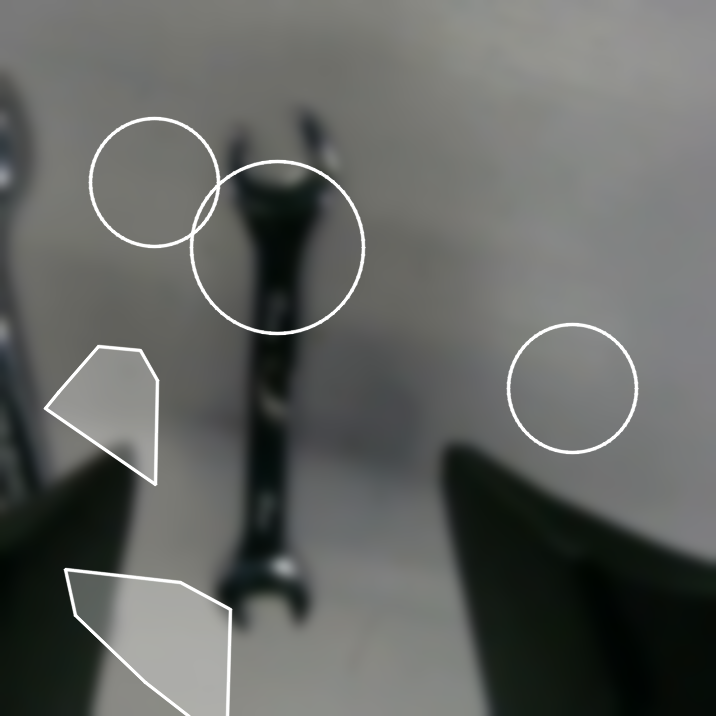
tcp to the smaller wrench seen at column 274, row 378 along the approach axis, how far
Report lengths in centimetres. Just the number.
2.4
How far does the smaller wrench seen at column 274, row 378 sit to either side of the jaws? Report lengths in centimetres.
0.3 left
